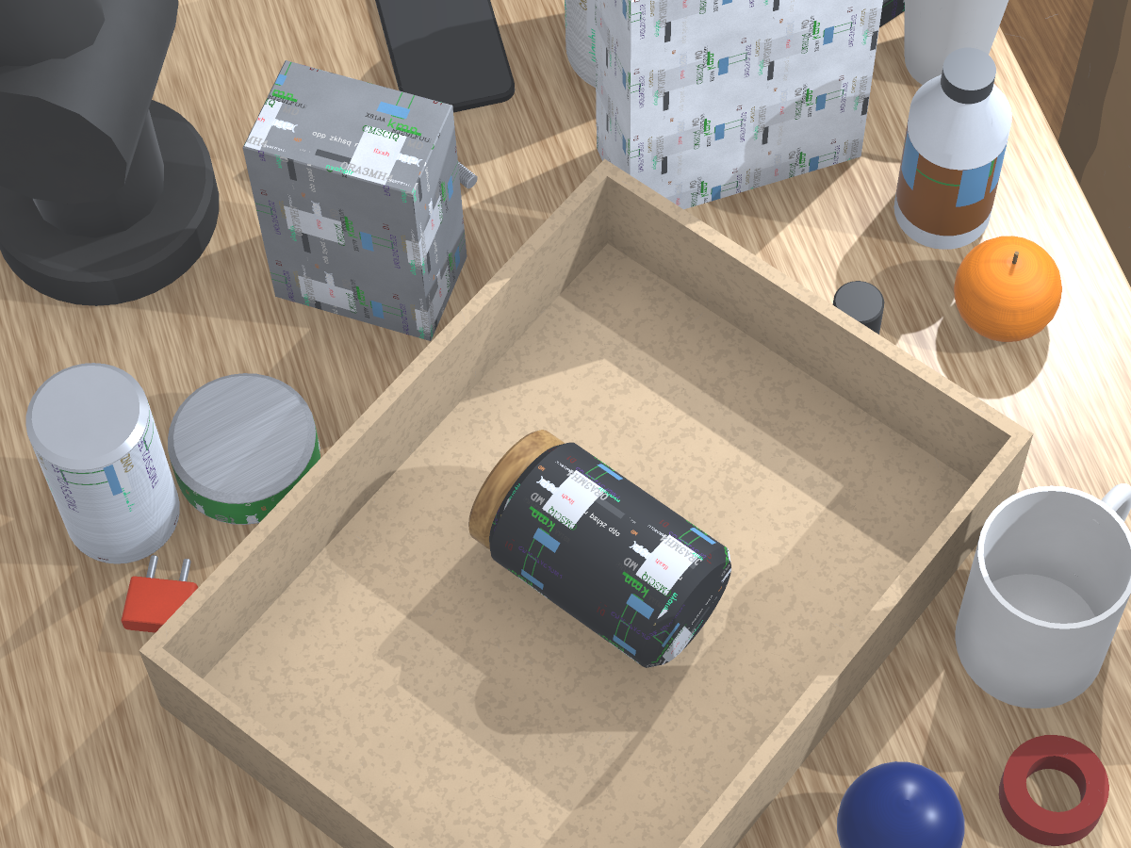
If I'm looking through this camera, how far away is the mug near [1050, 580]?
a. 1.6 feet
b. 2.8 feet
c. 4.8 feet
c
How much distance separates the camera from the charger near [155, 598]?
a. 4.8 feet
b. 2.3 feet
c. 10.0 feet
a
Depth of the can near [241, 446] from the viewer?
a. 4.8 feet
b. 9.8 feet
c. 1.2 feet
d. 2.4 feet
a
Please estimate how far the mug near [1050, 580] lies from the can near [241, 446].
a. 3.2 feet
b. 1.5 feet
b
